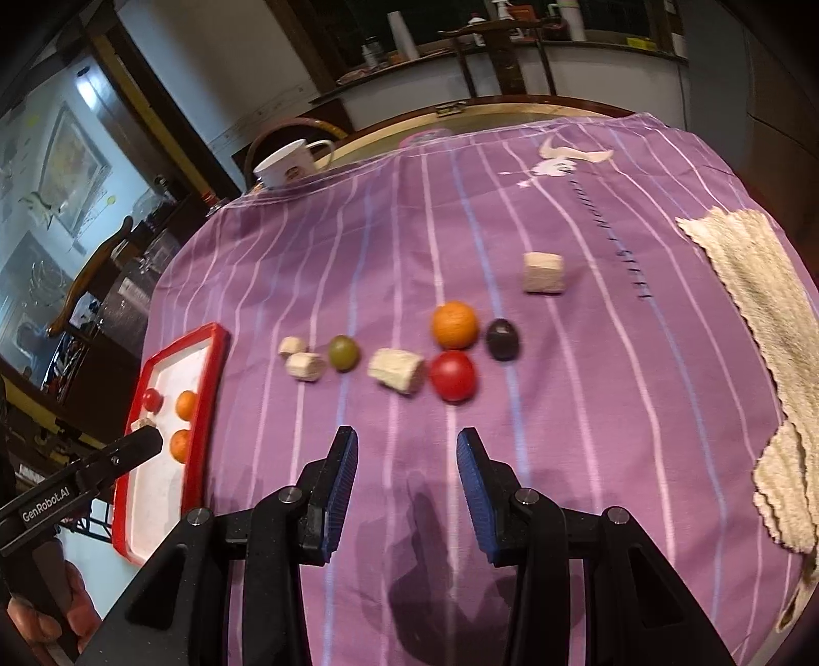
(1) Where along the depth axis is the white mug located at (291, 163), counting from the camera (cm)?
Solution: 41.6 cm.
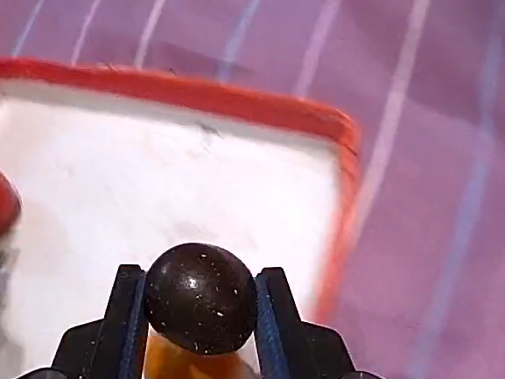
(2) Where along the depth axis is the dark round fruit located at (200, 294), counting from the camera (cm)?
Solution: 10.5 cm.
